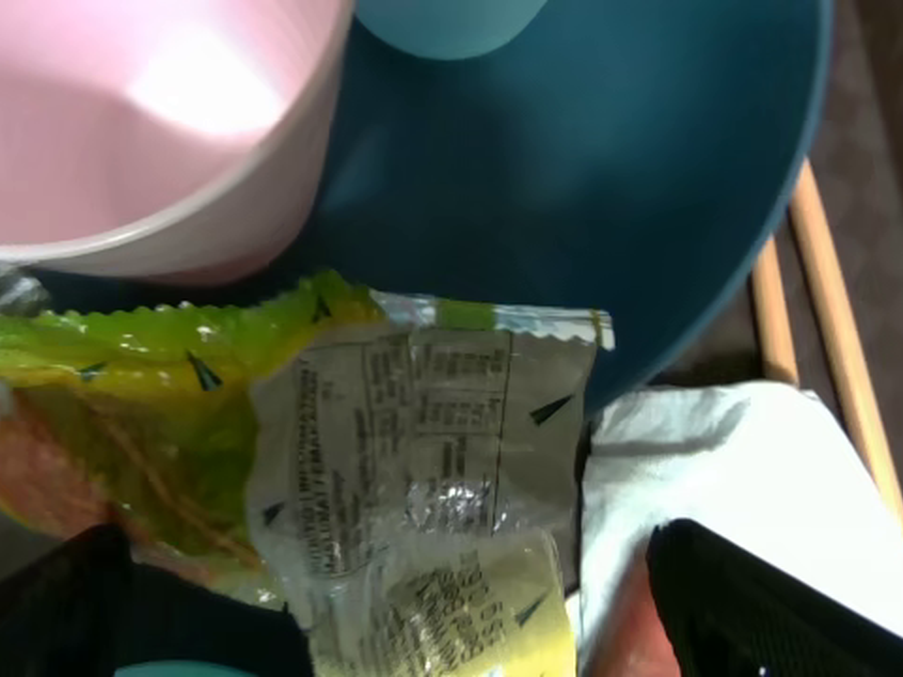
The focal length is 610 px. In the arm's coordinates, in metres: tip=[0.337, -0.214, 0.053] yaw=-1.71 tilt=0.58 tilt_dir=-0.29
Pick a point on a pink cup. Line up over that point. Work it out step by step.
Pink cup: at (123, 125)
Where the gripper would land: (388, 555)
Error right in the image: about -0.062 m
Error up in the image: about 0.092 m
Image right, in the arm's axes = (cos(yaw), sin(yaw)) = (cos(-1.71), sin(-1.71)) = (-0.139, -0.990)
Image up, in the arm's axes = (-sin(yaw), cos(yaw)) = (0.990, -0.139)
Move = error right * image right + error up * image up = -0.062 * (-0.139, -0.990) + 0.092 * (0.990, -0.139) = (0.100, 0.049) m
Target = tip + move = (0.337, -0.214) + (0.100, 0.049) = (0.437, -0.165) m
Distance to move = sqrt(0.100^2 + 0.049^2) = 0.111 m
Already lined up (within 0.02 m)? 0.111 >= 0.02, so no
